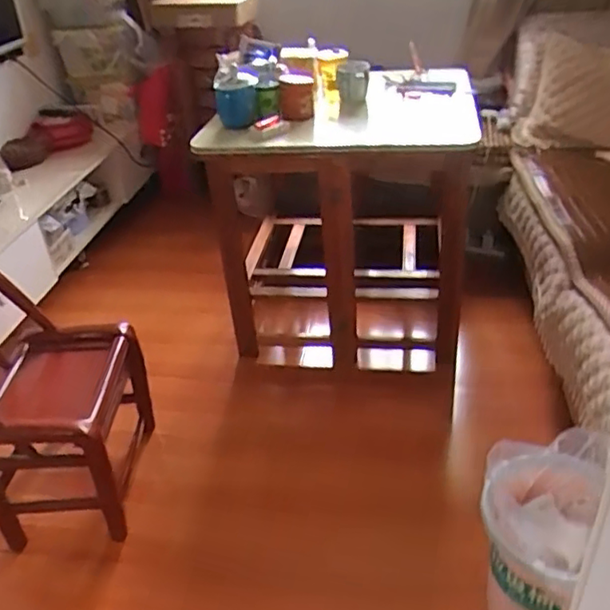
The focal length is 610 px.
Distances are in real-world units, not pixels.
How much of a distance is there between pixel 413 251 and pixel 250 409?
29.40 inches

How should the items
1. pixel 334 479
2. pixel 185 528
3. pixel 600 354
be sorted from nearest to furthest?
1. pixel 600 354
2. pixel 185 528
3. pixel 334 479

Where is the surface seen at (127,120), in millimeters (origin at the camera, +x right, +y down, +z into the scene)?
(-682, -709, 2343)

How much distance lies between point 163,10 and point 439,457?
1.62m

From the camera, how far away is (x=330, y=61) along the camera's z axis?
1.57 meters

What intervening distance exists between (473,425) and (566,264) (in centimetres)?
45.6

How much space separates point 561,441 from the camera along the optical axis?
1007mm

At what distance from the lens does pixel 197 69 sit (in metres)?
2.04

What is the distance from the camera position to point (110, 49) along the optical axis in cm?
223.6

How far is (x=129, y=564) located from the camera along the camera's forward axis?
123.3 centimetres

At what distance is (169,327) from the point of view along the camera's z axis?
185.2 cm

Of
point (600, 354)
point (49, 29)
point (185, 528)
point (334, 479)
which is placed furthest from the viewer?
point (49, 29)

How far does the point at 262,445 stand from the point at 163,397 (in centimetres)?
31.4

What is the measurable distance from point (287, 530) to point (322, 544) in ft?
0.27

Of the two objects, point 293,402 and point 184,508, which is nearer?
point 184,508

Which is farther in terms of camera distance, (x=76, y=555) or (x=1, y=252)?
(x=1, y=252)

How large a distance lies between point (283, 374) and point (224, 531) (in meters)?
0.50

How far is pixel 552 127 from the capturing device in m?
2.10

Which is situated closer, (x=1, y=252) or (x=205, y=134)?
(x=205, y=134)

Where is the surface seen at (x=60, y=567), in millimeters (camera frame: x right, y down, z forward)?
(-492, 528, 1228)

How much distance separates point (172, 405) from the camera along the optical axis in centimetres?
164.0

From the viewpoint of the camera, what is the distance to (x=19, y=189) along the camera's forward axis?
1956 mm

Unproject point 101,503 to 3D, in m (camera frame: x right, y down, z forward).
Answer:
(-0.419, 0.407, 1.254)
